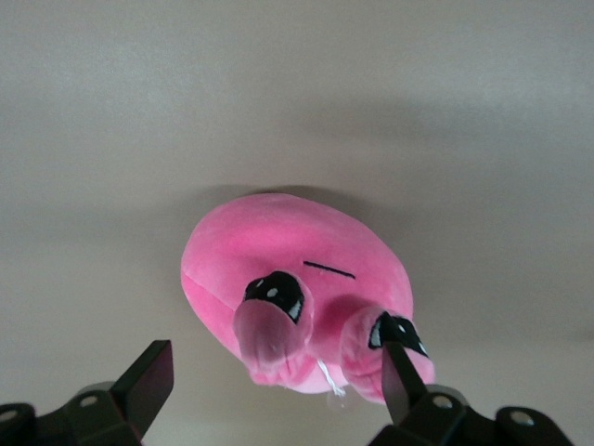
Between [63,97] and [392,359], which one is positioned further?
[63,97]

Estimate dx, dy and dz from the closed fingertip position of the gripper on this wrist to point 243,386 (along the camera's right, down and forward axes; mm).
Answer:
(-56, 125, 255)

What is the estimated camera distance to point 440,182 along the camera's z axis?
1.134 ft

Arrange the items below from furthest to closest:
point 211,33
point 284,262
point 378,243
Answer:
point 211,33
point 378,243
point 284,262

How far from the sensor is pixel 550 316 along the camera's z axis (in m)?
0.405

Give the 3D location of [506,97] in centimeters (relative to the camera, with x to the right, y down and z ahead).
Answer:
(18.6, -11.7, 32.1)

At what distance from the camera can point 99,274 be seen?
0.362 meters

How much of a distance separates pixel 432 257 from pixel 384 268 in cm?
15.0

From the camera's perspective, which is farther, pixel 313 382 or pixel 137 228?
pixel 137 228

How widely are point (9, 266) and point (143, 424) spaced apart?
1.077 ft

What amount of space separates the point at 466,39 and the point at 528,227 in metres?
0.195

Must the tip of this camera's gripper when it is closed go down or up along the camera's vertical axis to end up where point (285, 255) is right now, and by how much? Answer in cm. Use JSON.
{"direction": "up", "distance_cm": 4.4}

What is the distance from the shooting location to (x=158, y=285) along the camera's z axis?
14.54 inches

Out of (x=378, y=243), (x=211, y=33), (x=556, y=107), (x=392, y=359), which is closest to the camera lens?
(x=392, y=359)

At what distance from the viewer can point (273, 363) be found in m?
0.170

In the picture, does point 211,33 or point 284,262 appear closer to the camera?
point 284,262

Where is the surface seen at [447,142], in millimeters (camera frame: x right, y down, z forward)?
(137, -78, 333)

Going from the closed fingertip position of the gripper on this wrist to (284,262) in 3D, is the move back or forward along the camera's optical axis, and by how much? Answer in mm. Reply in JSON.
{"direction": "forward", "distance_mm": 63}

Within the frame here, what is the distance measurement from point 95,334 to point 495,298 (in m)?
0.438

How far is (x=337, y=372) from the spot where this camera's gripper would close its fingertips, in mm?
81

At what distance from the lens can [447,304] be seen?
1.290 feet

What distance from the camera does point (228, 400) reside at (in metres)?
0.425

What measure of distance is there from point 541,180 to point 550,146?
3.3 centimetres

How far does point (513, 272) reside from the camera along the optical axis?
0.384m

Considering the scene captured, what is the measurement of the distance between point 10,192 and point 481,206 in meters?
0.449

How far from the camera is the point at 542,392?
444 mm

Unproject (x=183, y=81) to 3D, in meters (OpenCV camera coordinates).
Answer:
(-0.099, -0.124, 0.304)
